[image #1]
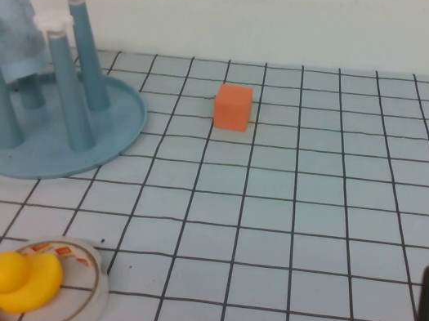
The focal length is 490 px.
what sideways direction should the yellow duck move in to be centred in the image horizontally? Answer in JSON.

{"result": "right"}

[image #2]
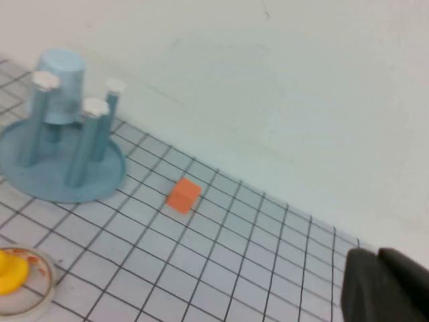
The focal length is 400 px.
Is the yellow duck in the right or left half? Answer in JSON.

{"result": "left"}

